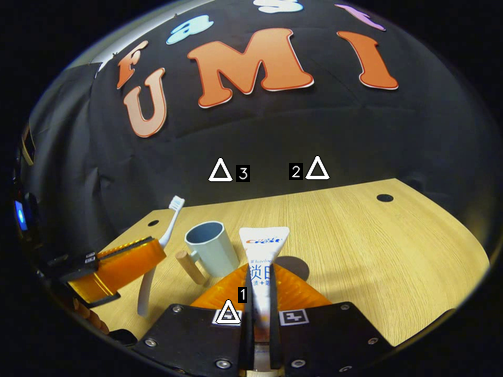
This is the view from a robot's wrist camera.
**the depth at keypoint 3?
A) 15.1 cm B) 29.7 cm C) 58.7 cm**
C

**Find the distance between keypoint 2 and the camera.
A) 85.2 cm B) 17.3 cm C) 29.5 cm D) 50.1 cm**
D

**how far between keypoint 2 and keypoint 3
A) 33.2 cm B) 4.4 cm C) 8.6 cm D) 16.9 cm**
A

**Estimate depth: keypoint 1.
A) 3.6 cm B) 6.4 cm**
B

